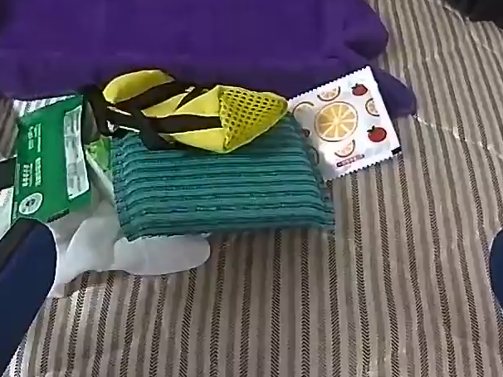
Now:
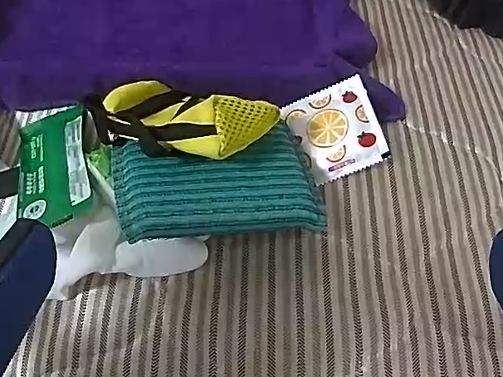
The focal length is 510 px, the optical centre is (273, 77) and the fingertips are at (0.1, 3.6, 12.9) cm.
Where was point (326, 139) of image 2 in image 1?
[335, 133]
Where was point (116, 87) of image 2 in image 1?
[117, 76]
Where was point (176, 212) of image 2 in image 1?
[178, 208]
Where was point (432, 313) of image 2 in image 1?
[441, 316]
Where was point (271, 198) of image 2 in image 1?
[278, 195]
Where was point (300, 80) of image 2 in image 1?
[308, 72]
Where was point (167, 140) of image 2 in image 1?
[169, 132]
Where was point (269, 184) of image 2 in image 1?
[275, 180]
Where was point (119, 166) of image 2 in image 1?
[119, 159]
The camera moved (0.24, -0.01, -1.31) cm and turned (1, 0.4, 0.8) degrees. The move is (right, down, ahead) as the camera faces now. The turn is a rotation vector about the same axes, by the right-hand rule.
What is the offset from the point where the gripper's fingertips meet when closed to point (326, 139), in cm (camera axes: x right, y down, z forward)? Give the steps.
Match in image 1: (335, 133)
Lens distortion: small
With the camera's turn undone = (335, 133) rotated by (-1, -0.4, -0.8) degrees = (332, 141)
Parallax in x = 332 - 326 = 6 px, too small to triangulate
Depth ~ 34.1 cm
Right of the camera = (x - centre x) * depth / focal length = (326 - 273) * 34.1 / 510 = 3.5 cm
Down from the camera = (y - centre y) * depth / focal length = (139 - 77) * 34.1 / 510 = 4.1 cm
From the fingertips = (right, down, depth) - fingertips = (3.5, 4.1, 34.1) - (0.1, 3.6, 12.9) = (3.4, 0.5, 21.2) cm
Between the fingers? no
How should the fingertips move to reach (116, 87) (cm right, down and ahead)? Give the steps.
Match in image 1: (117, 76)
Lens distortion: small
With the camera's turn undone = (117, 76) rotated by (-1, -0.4, -0.8) degrees = (113, 87)
Parallax in x = 113 - 116 = -3 px, too small to triangulate
Depth ~ 35.8 cm
Right of the camera ~ -11.4 cm
Down from the camera ~ 0.7 cm
From the fingertips = (right, down, depth) - fingertips = (-11.4, 0.7, 35.8) - (0.1, 3.6, 12.9) = (-11.5, -2.9, 22.9) cm
Between the fingers? no
